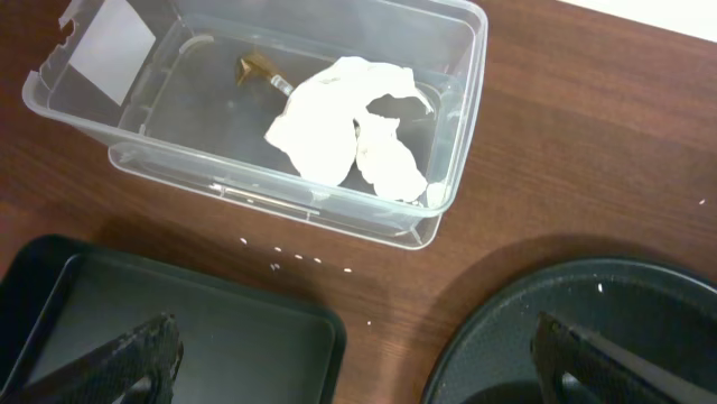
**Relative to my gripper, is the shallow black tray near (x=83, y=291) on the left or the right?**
left

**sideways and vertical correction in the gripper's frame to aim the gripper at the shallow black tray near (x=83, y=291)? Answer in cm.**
left 24.3 / down 13.8

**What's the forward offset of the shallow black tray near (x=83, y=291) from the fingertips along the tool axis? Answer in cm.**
18.0

